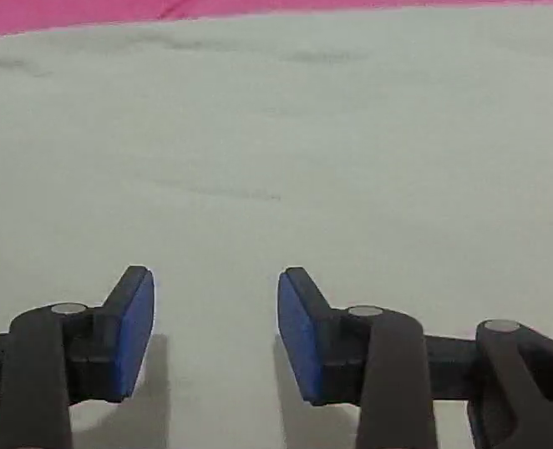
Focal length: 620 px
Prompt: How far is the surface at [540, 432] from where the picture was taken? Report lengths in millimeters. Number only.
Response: 66

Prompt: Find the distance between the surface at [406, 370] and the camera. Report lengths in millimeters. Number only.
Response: 85

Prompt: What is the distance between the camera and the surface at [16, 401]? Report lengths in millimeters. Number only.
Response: 72

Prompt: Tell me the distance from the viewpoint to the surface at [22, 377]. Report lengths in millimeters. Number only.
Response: 78

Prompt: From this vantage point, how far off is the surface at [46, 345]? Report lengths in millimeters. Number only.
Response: 88

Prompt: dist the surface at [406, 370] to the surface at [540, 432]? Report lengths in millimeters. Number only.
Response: 23

